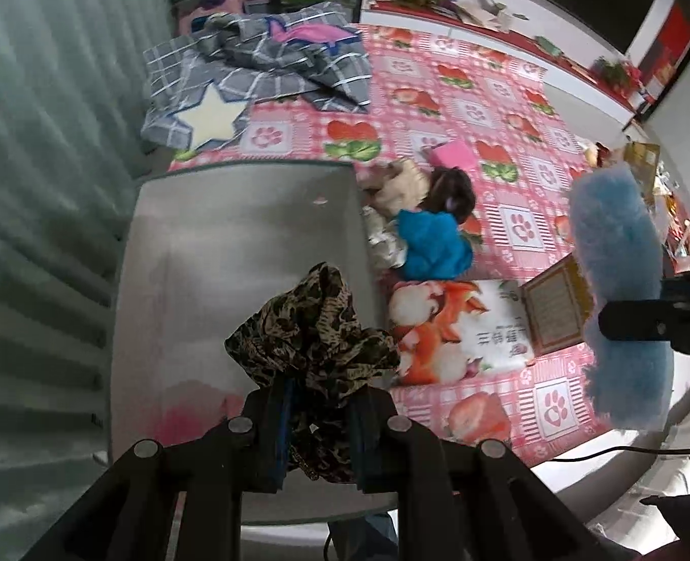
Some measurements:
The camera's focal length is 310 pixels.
Input: camera to the glossy checked tablecloth at (523, 144) distance pls
[centimeters]
Output: 49.0
Input: Quick one: the leopard-print cloth at (315, 332) nearer the lens than the point at (477, 348)? Answer yes or no.
Output: Yes
Input: closest to cam between the matt grey bin at (224, 245) and the point at (325, 37)?
Output: matt grey bin at (224, 245)
Input: Could you estimate how far the point at (255, 268) is from the camera in centimeters?
Output: 32.2
Input: Where along the depth axis is the point at (159, 41), counting from the camera in centimeters?
Output: 86.9
Input: I'm trying to figure out if the point at (108, 250) or the point at (274, 190) is closer to the camera. Which?
Output: point at (274, 190)
Input: depth of the point at (505, 357)
[centimeters]
Output: 25.9
